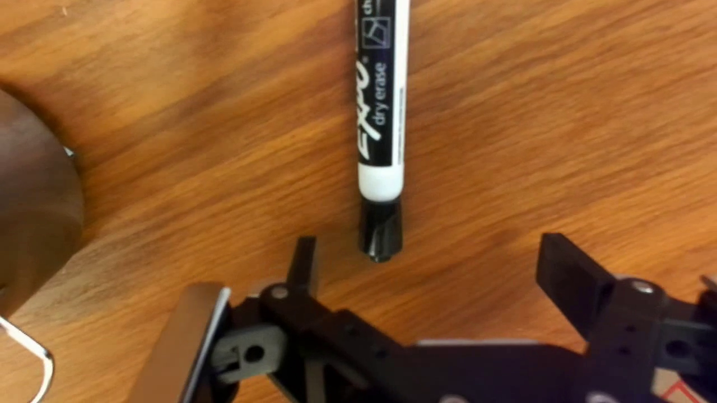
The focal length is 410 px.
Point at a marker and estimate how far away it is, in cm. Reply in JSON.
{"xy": [377, 91], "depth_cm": 13.9}
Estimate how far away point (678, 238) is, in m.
0.18
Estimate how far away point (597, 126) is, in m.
0.16
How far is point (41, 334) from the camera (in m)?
0.18
